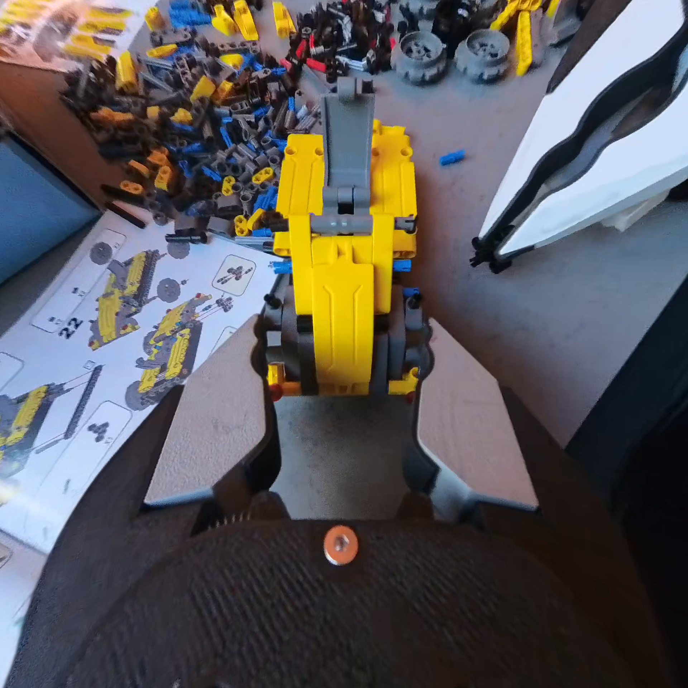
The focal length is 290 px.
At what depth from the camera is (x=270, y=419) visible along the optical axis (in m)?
0.08

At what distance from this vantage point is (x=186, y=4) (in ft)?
0.77

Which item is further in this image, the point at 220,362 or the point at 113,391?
the point at 113,391

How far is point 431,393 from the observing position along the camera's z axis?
0.09 metres

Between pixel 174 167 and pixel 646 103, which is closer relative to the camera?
pixel 646 103

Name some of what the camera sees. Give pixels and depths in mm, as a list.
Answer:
- grey table (521,335): 162 mm
- open instruction booklet (111,316): 167 mm

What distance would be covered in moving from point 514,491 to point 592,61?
0.561 feet

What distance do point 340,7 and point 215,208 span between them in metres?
0.20

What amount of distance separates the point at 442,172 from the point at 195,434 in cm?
20.8

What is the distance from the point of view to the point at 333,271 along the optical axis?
0.11m

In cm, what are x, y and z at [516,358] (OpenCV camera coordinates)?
(9.5, 0.8, 15.8)

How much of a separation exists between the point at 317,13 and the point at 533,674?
14.04 inches

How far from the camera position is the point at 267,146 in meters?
0.19

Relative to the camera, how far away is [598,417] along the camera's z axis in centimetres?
22.1

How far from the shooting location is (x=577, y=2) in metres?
0.21

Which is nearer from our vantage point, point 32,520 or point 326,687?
point 326,687

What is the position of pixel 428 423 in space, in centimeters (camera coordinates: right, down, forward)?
(2.3, 2.1, 7.7)

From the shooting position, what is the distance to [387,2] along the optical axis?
23.0cm
